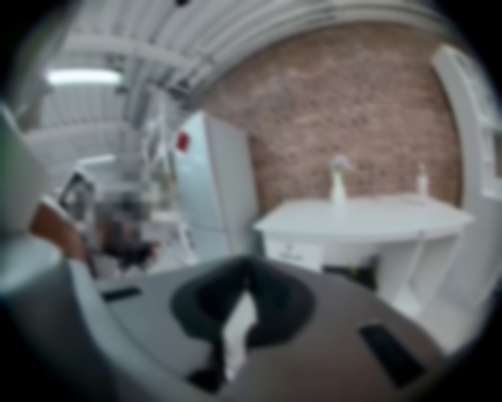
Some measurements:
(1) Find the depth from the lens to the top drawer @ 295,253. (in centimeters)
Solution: 56.8cm
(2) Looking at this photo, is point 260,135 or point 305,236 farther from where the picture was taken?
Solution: point 260,135
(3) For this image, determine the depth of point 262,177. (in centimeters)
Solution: 118.5cm
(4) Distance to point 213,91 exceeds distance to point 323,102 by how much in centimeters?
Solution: 57.2cm
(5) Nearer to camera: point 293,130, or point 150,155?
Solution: point 293,130
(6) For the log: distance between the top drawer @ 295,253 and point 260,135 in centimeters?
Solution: 106.5cm
